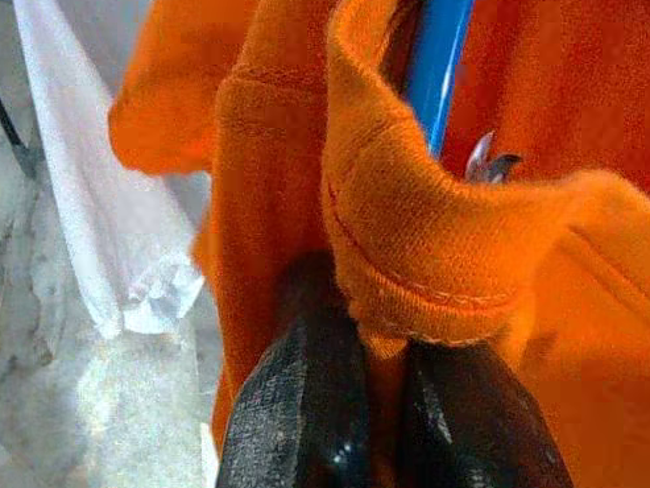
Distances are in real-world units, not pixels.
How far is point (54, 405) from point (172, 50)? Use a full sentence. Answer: The estimated distance from point (172, 50) to point (54, 405) is 794 mm.
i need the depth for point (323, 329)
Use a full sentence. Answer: Relative to the camera, point (323, 329) sits at a depth of 65 mm.
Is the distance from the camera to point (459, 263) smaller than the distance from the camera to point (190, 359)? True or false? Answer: True
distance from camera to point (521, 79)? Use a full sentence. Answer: The estimated depth of point (521, 79) from the camera is 113 mm.
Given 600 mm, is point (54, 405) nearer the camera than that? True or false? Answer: False
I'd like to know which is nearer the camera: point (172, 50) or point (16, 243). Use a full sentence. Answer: When point (172, 50) and point (16, 243) are compared by distance to the camera, the closer is point (172, 50).
